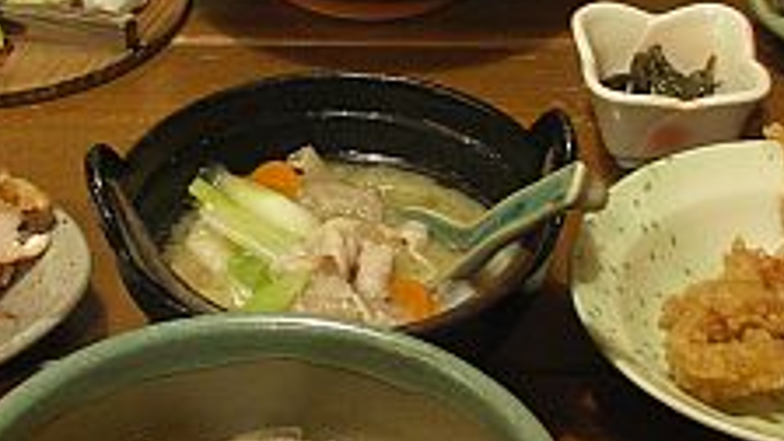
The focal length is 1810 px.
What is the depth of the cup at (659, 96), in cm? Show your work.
Endpoints: (582, 84), (772, 84)
Real size ≈ 8.4 cm
Size in pixels = 772 - 582 = 190 px
Depth = focal length * real size / size in pixels = 1810 * 8.4 / 190 = 80.0 cm
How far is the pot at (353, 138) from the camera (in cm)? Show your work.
Endpoints: (83, 175), (561, 225)
Real size ≈ 18.2 cm
Size in pixels = sqrt((561 - 83)^2 + (225 - 175)^2) = 481 px
Depth = focal length * real size / size in pixels = 1810 * 18.2 / 481 = 68.5 cm
